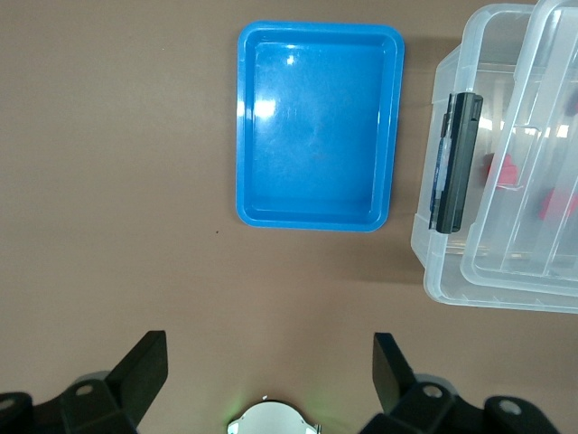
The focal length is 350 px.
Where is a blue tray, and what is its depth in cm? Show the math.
Pixel: (320, 85)
Endpoints: (314, 229), (321, 24)
Size in the image = √((321 - 314)² + (229 - 24)²) = 205 px
Actual size ≈ 33.0 cm
Depth = focal length · actual size / size in the image = 350 · 33.0 / 205 = 56.3 cm
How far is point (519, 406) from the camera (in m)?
0.09
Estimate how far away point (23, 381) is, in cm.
73.4
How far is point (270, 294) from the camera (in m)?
0.68
